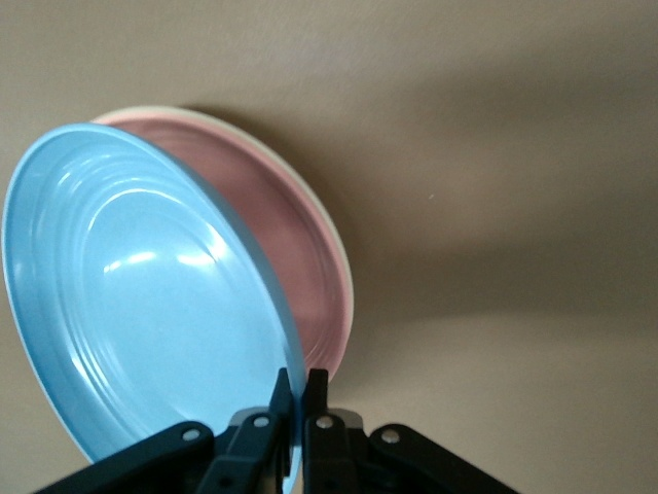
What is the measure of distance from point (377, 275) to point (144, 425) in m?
0.149

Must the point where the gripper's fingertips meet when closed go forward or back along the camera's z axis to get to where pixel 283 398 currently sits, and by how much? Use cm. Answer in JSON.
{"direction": "back", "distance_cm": 3.0}

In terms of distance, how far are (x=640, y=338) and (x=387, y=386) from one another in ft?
0.461

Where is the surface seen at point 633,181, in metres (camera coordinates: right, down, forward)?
(0.133, -0.030, 0.174)

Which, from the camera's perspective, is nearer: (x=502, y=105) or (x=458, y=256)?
(x=502, y=105)

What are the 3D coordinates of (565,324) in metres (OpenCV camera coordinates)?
(0.124, 0.040, 0.210)

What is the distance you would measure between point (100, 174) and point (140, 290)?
56 mm

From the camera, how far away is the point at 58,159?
0.547 ft

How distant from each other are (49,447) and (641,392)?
49.4 centimetres

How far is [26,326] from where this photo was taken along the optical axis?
0.211 m

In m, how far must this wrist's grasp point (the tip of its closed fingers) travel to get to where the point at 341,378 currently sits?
0.101

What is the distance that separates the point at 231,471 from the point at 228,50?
0.589 ft

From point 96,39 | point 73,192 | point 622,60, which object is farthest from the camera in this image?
point 96,39

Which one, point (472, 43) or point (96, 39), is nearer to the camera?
point (472, 43)

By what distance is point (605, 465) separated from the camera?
0.795 ft

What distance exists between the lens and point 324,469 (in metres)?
0.091

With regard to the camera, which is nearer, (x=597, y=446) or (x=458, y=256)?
(x=458, y=256)

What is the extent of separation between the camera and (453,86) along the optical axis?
0.175 meters

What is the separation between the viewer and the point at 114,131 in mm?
147

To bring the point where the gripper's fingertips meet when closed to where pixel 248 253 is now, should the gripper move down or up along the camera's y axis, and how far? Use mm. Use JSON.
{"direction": "up", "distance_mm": 58}

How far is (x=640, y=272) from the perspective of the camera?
0.189 metres

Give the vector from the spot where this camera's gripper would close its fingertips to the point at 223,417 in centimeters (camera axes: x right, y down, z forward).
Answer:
(-4.0, 1.9, 2.1)

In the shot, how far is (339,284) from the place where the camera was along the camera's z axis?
0.216m

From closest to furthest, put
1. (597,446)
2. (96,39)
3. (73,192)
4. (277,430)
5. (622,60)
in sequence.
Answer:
(277,430), (622,60), (73,192), (96,39), (597,446)

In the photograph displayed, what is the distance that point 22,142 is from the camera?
0.241 metres

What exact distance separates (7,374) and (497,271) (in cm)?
41.8

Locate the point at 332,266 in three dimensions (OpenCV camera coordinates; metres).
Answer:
(0.001, 0.009, 0.215)
